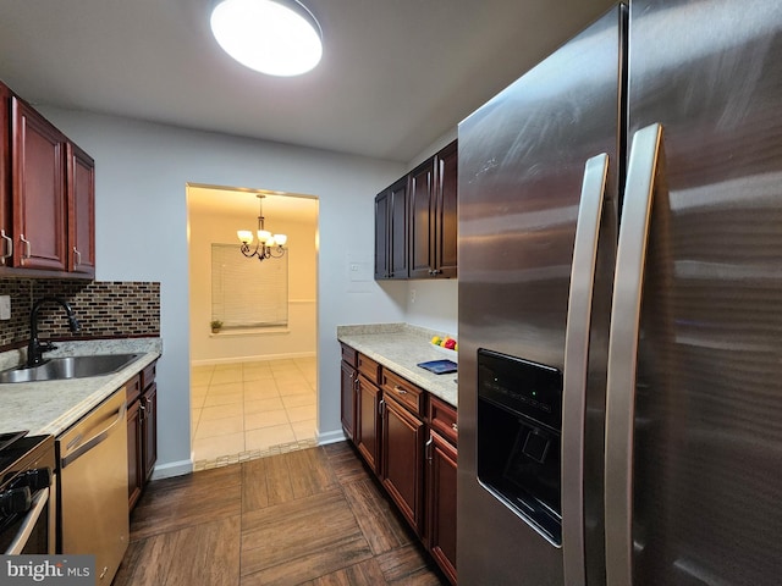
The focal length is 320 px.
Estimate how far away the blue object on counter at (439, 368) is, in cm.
174.3
